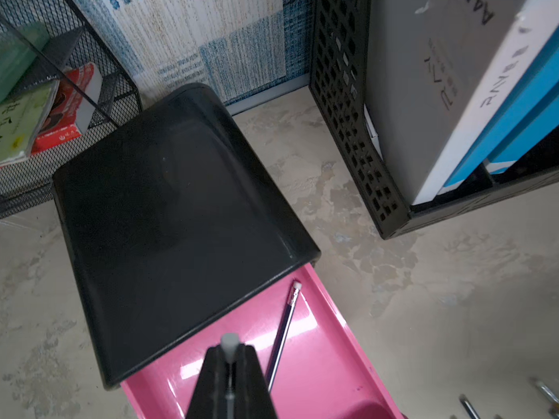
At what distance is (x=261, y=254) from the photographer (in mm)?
195

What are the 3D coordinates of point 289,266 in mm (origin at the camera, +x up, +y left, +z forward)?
(-38, -6, 193)

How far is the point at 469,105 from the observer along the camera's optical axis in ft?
0.51

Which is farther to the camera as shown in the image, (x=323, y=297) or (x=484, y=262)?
(x=484, y=262)

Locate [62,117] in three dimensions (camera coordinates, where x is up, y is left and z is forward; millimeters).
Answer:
(86, 214, 232)

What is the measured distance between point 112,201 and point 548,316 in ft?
1.52

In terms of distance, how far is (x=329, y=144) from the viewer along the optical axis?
16.57 inches

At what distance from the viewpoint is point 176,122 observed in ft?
0.76

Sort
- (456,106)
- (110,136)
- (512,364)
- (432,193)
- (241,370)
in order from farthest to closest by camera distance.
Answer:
(512,364)
(432,193)
(110,136)
(456,106)
(241,370)

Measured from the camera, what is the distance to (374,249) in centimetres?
37.0

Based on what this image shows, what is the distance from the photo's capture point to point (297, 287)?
22.8 centimetres

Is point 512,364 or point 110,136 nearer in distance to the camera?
point 110,136

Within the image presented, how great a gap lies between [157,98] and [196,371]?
375mm

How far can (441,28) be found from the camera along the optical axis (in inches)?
6.15

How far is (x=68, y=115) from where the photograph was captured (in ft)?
0.76

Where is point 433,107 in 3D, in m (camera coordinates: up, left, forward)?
(0.061, -0.095, 0.190)

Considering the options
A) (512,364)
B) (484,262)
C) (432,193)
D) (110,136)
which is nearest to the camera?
(110,136)

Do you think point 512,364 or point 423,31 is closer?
point 423,31

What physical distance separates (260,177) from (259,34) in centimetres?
27.7

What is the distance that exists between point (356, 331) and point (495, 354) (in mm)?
140

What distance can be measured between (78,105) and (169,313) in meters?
0.22

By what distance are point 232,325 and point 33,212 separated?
0.45 metres

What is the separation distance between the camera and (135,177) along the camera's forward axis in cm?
21.7
